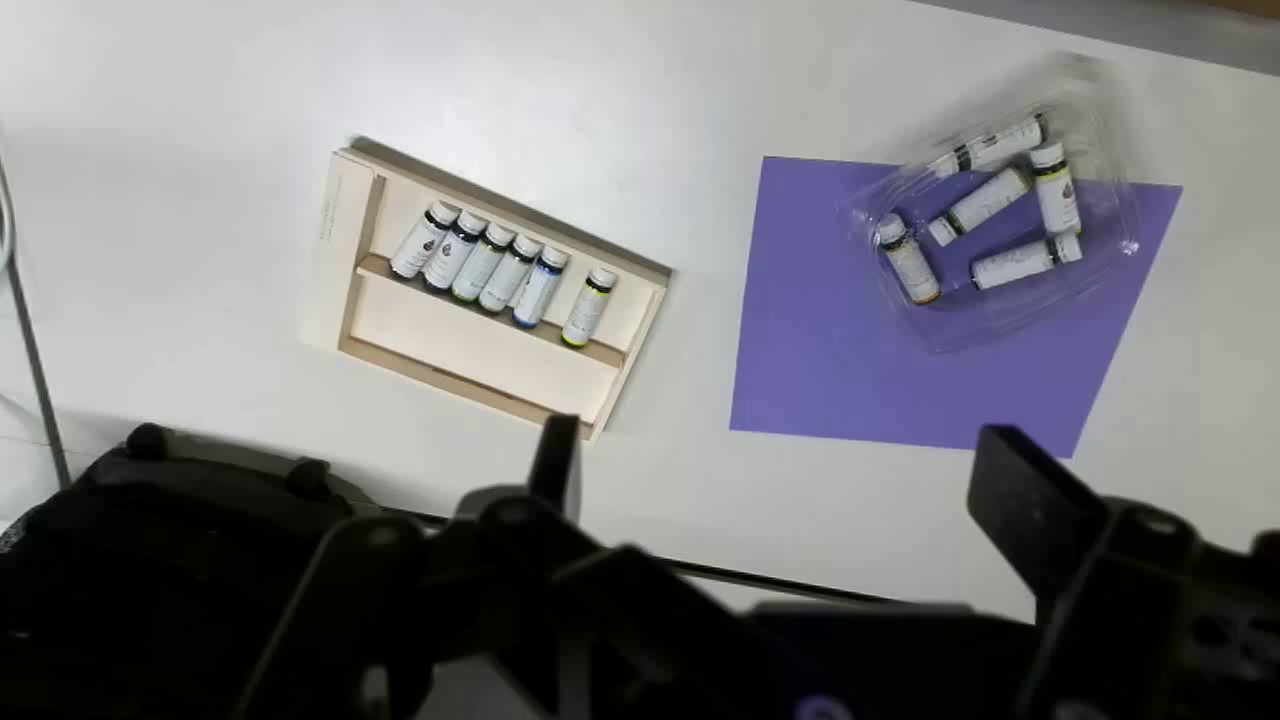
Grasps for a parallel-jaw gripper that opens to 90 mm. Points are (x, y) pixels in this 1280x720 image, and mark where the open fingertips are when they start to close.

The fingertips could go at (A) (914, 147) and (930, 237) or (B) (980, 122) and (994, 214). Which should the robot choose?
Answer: B

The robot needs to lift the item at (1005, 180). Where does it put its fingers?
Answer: [[1015, 207], [1081, 174]]

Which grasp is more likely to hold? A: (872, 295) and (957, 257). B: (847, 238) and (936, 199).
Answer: A

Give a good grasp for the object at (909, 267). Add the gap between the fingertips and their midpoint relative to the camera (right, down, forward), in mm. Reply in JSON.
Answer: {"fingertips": [[871, 280], [948, 251]], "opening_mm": 64, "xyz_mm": [224, -81, 614]}

